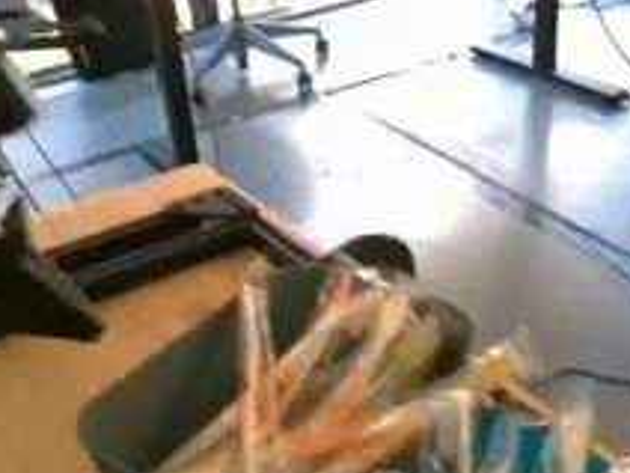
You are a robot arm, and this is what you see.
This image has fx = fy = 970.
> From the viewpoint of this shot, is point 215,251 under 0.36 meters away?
no
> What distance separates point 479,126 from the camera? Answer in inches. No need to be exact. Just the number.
125
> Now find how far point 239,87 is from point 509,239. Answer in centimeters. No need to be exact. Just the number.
148
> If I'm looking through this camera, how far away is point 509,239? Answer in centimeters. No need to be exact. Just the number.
251
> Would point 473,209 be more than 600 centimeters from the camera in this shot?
no
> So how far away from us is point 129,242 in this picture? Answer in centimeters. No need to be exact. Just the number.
79
